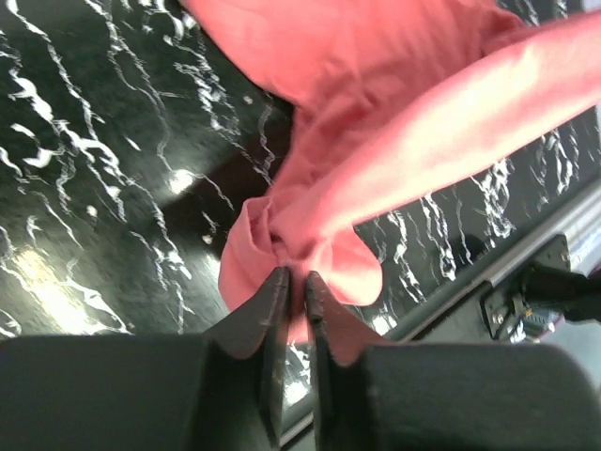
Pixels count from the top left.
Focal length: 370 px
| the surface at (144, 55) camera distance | 27.7 cm |
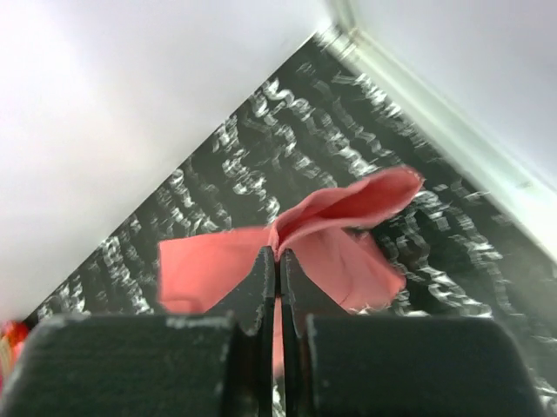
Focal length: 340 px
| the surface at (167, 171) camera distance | 67.8 cm |
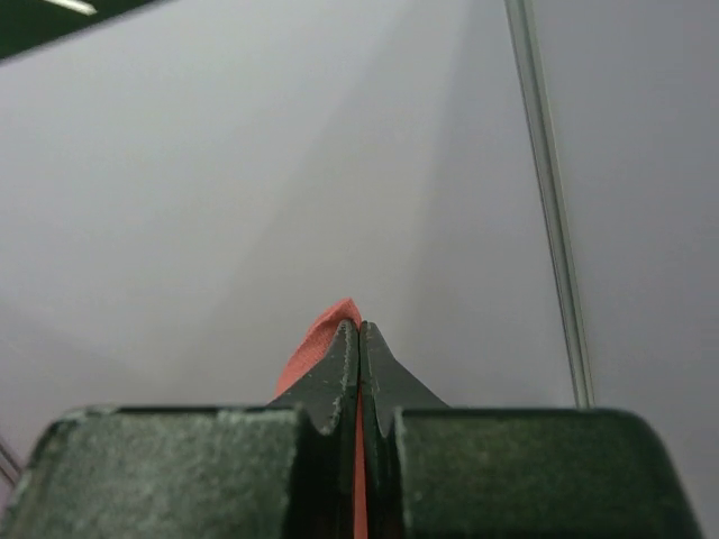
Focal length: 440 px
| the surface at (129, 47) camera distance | 65.3 cm |
